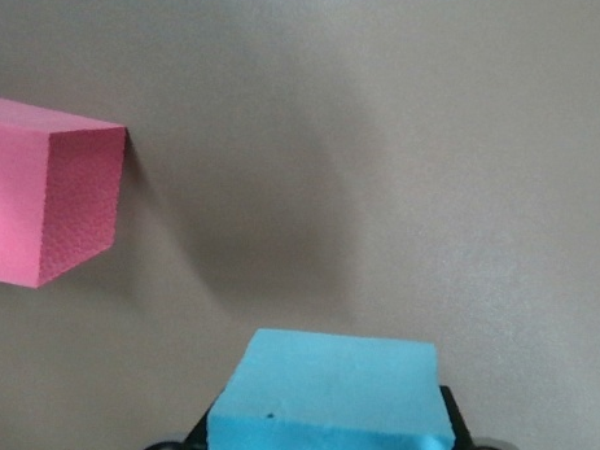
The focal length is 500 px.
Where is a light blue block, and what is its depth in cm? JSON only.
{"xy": [329, 429], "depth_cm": 11.8}
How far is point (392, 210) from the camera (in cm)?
24.5
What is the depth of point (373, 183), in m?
0.241
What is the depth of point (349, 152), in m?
0.237
